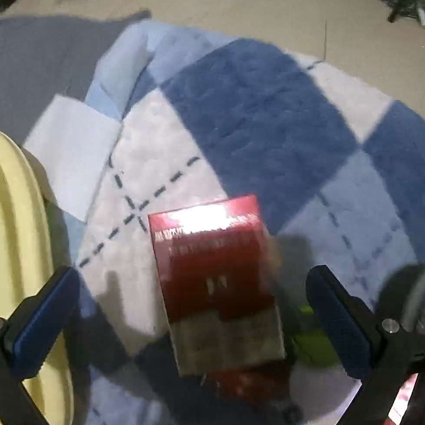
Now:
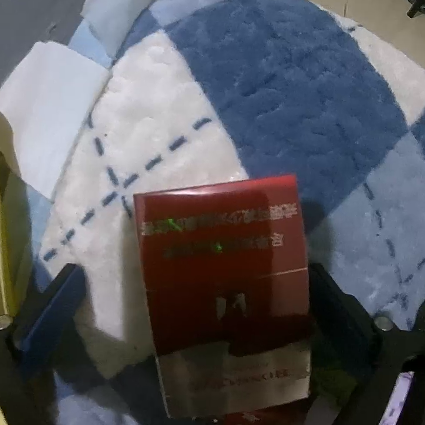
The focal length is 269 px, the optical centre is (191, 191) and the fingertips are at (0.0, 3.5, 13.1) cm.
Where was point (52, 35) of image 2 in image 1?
[69, 91]
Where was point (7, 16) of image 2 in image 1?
[23, 66]
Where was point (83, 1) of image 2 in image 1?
[94, 64]
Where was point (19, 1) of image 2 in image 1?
[32, 53]
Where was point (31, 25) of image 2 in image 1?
[48, 77]
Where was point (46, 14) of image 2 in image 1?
[59, 67]
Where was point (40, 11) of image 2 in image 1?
[53, 64]
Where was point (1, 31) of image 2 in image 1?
[20, 81]
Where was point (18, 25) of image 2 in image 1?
[34, 76]
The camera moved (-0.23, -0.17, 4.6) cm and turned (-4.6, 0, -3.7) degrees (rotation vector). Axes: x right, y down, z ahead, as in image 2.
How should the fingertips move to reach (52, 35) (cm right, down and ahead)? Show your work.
In image 1: (69, 91)
Lens distortion: too large to triangulate
Depth by eye ~ 13.7 cm
Right of the camera ~ -9.1 cm
Down from the camera ~ -10.3 cm
Offset = (right, down, depth) - fingertips = (-9.1, -10.3, 13.7) - (0.0, 3.5, 13.1) = (-9.1, -13.8, 0.6) cm
Between the fingers? no
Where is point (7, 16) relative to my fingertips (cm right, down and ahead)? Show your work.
In image 1: (23, 66)
Lens distortion: too large to triangulate
Depth by eye ~ 14.6 cm
Right of the camera ~ -15.3 cm
Down from the camera ~ -14.6 cm
Offset = (right, down, depth) - fingertips = (-15.3, -14.6, 14.6) - (0.0, 3.5, 13.1) = (-15.3, -18.1, 1.5) cm
Between the fingers? no
